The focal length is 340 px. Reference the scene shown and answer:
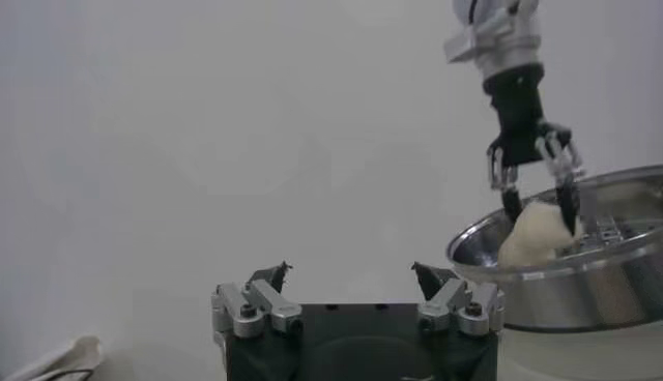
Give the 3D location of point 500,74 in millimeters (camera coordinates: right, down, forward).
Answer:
(192, -135, 388)

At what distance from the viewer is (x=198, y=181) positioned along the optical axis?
2.211ft

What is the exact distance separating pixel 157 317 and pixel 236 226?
23.7cm

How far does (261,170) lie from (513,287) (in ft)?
1.617

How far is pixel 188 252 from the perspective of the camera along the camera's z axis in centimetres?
67.4

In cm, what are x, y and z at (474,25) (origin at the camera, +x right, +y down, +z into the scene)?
(15.7, -18.5, 37.5)

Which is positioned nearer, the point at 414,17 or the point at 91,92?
the point at 91,92

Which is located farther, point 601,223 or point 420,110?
point 420,110

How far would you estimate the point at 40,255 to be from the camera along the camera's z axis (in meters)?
0.646

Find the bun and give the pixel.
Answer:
(538,237)

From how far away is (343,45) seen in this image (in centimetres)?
70.3

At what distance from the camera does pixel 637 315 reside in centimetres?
29.3

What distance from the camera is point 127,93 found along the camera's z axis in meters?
0.656

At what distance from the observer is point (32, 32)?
634mm

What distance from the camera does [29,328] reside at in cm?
64.7

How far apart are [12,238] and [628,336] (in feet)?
3.069

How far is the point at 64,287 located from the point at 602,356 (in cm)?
84.1

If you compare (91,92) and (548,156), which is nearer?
(548,156)
